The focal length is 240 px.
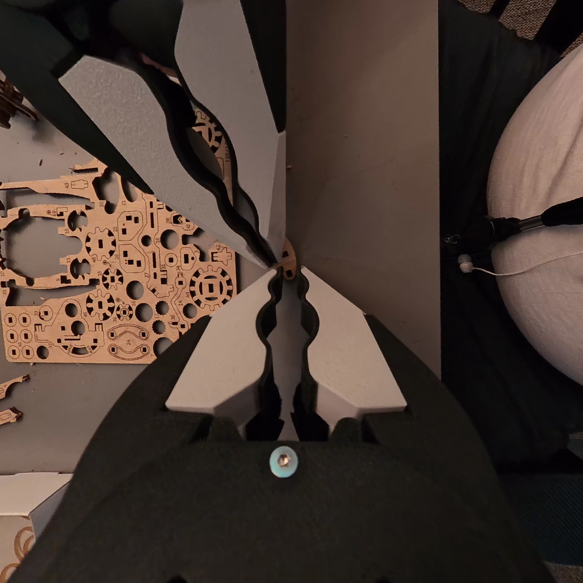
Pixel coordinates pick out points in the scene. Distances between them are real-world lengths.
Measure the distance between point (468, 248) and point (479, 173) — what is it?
0.076 meters

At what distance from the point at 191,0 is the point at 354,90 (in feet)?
0.359

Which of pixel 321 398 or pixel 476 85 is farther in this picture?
pixel 476 85

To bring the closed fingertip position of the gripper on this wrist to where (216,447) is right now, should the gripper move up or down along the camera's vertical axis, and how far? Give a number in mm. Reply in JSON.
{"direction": "down", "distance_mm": 48}

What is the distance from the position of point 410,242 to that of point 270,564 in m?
0.151

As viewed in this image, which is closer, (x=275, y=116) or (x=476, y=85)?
(x=275, y=116)

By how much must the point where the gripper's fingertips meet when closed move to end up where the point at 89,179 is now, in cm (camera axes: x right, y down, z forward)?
(-13.7, -6.2, 1.4)

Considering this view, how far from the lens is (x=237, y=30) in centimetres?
7.5

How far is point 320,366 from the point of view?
0.246 ft

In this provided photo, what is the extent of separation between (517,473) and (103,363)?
38.8 centimetres

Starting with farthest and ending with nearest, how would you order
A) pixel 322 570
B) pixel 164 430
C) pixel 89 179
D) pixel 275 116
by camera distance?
pixel 89 179 → pixel 275 116 → pixel 164 430 → pixel 322 570

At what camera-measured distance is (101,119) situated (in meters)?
0.086

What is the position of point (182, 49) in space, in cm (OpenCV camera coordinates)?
(-3.4, -7.6, 7.6)

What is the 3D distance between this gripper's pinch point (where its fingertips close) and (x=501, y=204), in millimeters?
204

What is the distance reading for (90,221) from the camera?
169 mm

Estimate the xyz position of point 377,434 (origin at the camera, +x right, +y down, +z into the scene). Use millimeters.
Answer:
(21, 34, 58)

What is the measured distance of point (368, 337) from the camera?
85mm

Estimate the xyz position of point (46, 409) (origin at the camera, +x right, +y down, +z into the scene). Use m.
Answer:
(-0.184, 0.089, 0.184)

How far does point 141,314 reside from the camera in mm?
171

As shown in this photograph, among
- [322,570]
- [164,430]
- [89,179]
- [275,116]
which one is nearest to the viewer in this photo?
[322,570]

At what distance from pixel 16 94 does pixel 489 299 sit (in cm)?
43.2

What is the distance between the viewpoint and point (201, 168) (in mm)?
107

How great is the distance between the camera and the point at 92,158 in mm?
171

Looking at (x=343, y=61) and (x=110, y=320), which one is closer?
(x=343, y=61)

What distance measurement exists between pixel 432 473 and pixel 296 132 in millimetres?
174

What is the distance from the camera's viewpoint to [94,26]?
75 millimetres

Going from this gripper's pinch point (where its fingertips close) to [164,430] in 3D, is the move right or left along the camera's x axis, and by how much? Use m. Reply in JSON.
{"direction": "left", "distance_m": 0.030}
